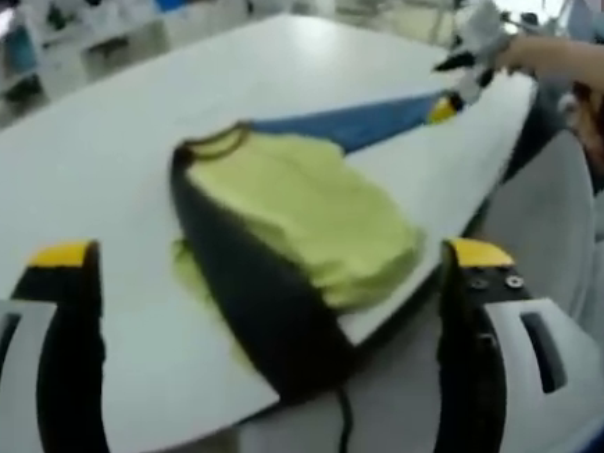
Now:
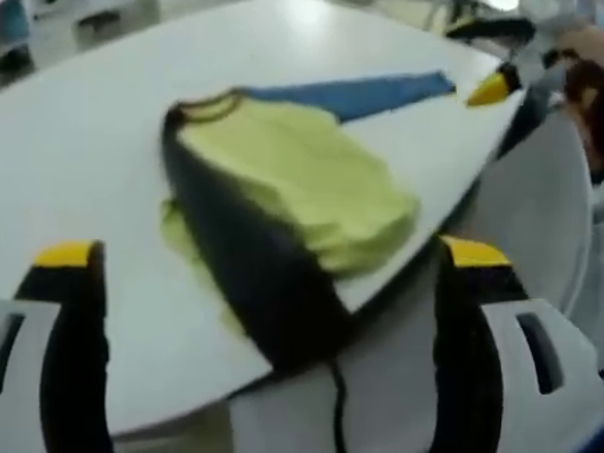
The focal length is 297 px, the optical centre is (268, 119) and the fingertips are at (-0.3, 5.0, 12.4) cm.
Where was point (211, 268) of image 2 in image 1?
[220, 304]
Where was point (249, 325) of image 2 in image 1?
[256, 358]
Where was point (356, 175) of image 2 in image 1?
[360, 210]
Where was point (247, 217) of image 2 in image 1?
[253, 254]
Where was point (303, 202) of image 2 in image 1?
[308, 239]
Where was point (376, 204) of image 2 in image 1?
[380, 239]
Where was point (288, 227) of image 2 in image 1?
[293, 265]
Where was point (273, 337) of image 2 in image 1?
[279, 368]
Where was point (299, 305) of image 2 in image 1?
[303, 339]
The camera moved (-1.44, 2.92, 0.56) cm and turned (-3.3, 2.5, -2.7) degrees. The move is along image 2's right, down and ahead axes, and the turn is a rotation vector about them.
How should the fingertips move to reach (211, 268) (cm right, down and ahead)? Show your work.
Match in image 1: (220, 304)
Lens distortion: too large to triangulate
Depth ≈ 26.4 cm
Right of the camera ≈ -5.7 cm
Down from the camera ≈ 14.8 cm
Offset = (right, down, depth) − fingertips = (-5.7, 14.8, 26.4) − (-0.3, 5.0, 12.4) = (-5.4, 9.8, 14.0) cm
Between the fingers? no
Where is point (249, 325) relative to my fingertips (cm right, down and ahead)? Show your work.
Match in image 1: (256, 358)
Lens distortion: too large to triangulate
Depth ≈ 22.0 cm
Right of the camera ≈ -1.8 cm
Down from the camera ≈ 18.6 cm
Offset = (right, down, depth) − fingertips = (-1.8, 18.6, 22.0) − (-0.3, 5.0, 12.4) = (-1.5, 13.6, 9.6) cm
Between the fingers? no
